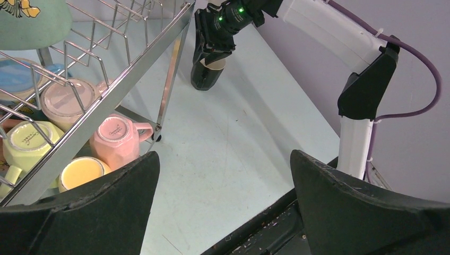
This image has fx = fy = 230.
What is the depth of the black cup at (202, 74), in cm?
65.8
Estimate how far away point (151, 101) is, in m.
0.610
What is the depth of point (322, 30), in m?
0.378
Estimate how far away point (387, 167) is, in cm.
79.2
